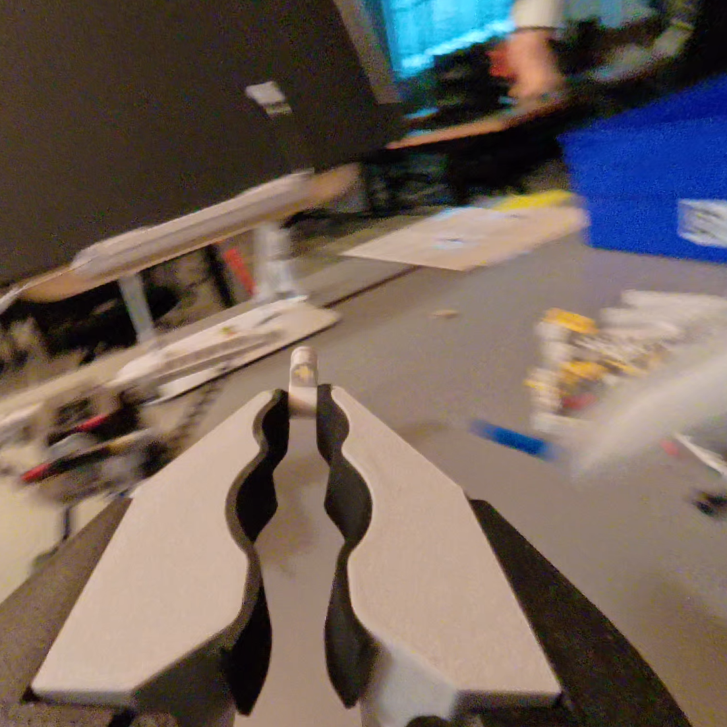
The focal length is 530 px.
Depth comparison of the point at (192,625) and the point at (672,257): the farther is the point at (672,257).
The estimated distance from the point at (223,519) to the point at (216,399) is 0.393 m.
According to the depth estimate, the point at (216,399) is 0.462 m from the camera.
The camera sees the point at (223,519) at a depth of 0.085 m.
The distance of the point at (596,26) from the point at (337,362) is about 5.209 m.
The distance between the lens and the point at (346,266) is 0.790 m.
